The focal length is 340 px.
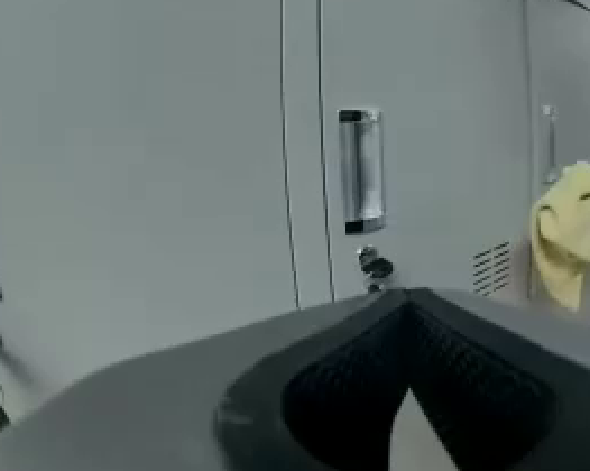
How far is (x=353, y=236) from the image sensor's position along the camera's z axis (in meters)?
0.301

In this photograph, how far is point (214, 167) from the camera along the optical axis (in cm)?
24.5

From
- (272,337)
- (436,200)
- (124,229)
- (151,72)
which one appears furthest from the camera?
(436,200)

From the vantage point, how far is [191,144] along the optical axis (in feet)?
0.772

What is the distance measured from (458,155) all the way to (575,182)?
0.402 feet

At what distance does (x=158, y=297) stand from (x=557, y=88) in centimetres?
52.8

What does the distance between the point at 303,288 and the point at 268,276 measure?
3.4 cm

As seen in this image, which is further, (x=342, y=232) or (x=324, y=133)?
(x=342, y=232)

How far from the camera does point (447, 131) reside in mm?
305

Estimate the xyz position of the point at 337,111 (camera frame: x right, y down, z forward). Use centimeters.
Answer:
(3.2, -10.0, 26.4)

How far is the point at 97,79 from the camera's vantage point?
0.652 ft

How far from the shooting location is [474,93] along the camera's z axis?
30.4cm

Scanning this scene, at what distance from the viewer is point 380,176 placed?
29.3cm

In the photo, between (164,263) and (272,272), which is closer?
(164,263)

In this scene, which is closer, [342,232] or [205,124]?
[205,124]

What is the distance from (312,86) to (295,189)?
0.272 feet

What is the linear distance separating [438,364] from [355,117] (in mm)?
222

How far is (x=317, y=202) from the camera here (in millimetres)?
281

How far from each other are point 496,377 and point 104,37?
26.1 cm

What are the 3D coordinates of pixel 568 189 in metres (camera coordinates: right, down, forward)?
(0.233, -0.026, 0.232)

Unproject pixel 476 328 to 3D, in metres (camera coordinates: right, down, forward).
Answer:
(0.045, 0.027, 0.083)

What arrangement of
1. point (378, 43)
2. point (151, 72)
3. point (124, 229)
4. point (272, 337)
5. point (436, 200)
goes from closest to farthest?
point (272, 337) → point (151, 72) → point (124, 229) → point (378, 43) → point (436, 200)

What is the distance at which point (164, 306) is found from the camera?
0.843ft
